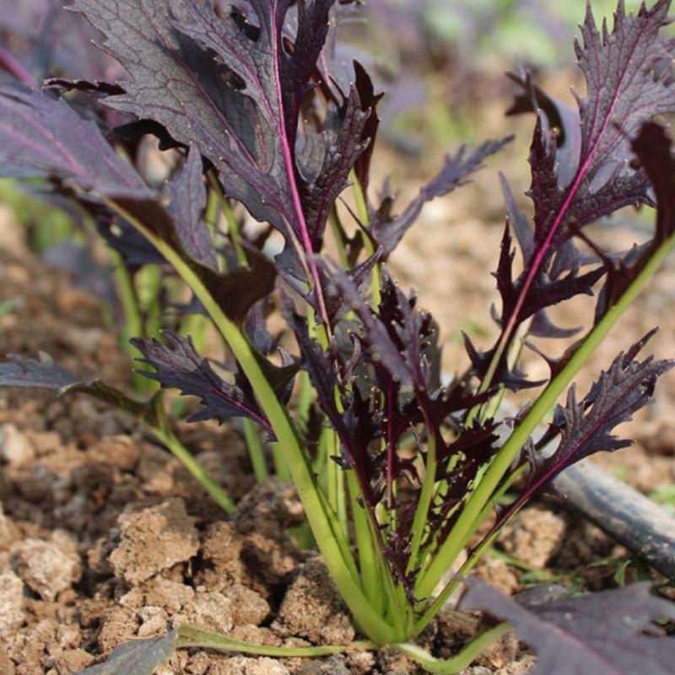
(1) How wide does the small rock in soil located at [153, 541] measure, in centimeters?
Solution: 2.6cm
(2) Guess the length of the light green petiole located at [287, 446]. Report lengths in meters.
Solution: 0.140m
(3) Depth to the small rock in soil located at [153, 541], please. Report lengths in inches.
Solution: 16.0in
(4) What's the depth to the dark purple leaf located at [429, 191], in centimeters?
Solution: 42.8cm
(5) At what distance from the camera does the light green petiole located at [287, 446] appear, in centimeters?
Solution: 37.4cm
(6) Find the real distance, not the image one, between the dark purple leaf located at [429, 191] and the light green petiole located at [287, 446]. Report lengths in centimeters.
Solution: 10.0cm
